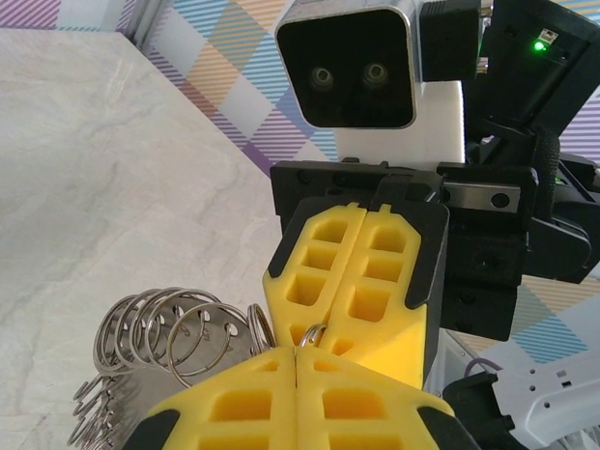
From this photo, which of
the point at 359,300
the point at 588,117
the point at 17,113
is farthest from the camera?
the point at 588,117

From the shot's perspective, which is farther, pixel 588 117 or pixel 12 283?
pixel 588 117

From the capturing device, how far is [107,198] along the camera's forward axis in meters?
0.430

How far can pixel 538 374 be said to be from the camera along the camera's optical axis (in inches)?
15.14

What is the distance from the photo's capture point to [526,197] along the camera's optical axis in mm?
135

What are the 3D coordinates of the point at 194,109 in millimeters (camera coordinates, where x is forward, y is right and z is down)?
(663, -185, -203)

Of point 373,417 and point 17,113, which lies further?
point 17,113

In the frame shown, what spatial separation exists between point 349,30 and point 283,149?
62.2cm

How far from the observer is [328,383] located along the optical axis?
0.072 meters

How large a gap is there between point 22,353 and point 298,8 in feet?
1.061

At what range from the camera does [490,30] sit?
0.548 feet

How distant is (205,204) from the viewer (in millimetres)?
527

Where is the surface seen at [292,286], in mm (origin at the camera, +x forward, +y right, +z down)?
(116, -2, 19)

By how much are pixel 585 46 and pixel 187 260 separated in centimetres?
40.1

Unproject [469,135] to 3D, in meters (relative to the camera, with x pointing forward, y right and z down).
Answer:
(0.191, 0.085, -0.045)

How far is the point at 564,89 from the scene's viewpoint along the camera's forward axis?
0.582 feet

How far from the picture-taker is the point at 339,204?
0.443 ft

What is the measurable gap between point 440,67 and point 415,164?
0.044 meters

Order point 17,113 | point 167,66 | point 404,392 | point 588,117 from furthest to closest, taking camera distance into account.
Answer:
point 167,66, point 588,117, point 17,113, point 404,392

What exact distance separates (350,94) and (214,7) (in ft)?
2.160

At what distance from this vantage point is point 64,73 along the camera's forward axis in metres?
0.513

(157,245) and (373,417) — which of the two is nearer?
(373,417)

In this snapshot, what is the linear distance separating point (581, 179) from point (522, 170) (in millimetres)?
138
